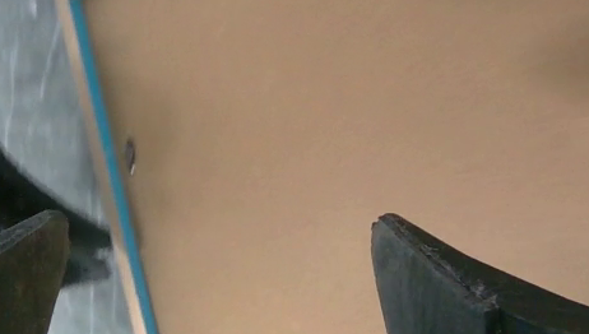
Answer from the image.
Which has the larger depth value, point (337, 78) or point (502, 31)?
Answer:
Given point (337, 78) and point (502, 31), the farther one from the lens is point (337, 78).
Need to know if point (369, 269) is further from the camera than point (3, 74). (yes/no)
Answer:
No
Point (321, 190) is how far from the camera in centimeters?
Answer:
From the viewpoint of this photo, point (321, 190) is 27.2 centimetres away.
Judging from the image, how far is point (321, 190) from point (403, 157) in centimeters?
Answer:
The direct distance between point (321, 190) and point (403, 157) works out to 4.8 centimetres.
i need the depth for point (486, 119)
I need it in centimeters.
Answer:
By my estimate, point (486, 119) is 21.6 centimetres from the camera.
